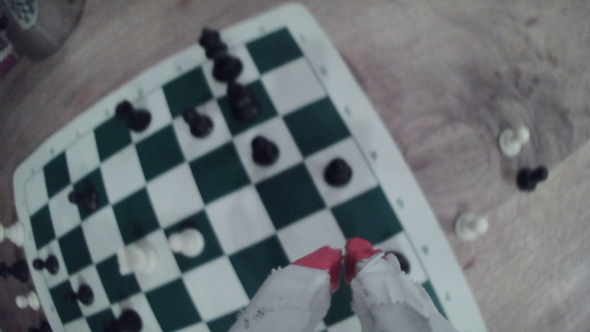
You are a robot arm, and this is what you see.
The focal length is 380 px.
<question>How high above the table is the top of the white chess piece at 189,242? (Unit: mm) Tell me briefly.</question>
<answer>Its top is 28 millimeters up.</answer>
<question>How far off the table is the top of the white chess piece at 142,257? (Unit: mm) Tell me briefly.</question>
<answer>It reaches 34 millimeters.</answer>
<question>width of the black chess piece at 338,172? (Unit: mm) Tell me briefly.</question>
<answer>Something like 17 millimeters.</answer>
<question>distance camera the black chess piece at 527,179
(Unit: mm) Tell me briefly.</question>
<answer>About 221 millimeters from the camera.</answer>
